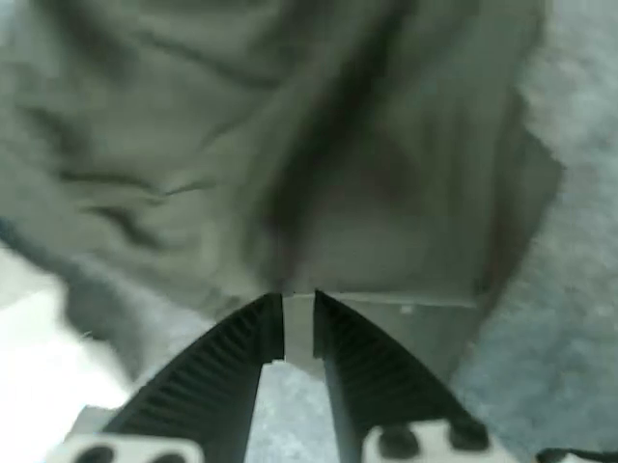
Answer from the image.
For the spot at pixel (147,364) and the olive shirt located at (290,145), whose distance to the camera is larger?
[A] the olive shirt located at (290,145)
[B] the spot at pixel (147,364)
B
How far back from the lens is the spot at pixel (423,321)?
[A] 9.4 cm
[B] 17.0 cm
B
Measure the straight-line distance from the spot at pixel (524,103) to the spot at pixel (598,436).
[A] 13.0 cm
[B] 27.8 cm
A
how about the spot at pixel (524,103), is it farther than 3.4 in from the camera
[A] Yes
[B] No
A
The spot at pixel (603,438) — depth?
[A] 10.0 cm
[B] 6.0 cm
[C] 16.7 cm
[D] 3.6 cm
C
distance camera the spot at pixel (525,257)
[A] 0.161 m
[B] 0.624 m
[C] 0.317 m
A
